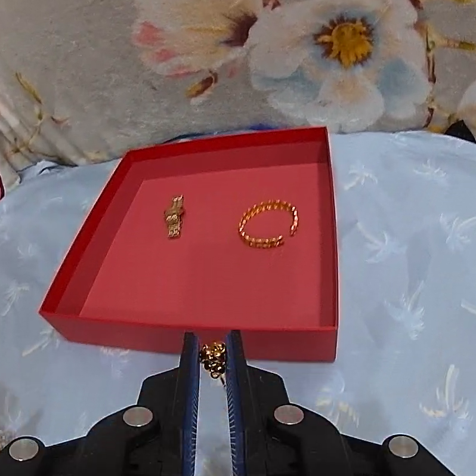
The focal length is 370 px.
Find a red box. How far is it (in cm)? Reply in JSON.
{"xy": [126, 287], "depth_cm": 35.3}
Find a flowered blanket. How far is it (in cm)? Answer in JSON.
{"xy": [126, 2], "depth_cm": 36.8}
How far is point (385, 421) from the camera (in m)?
0.209
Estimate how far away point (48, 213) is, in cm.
49.2
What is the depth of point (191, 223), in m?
0.390
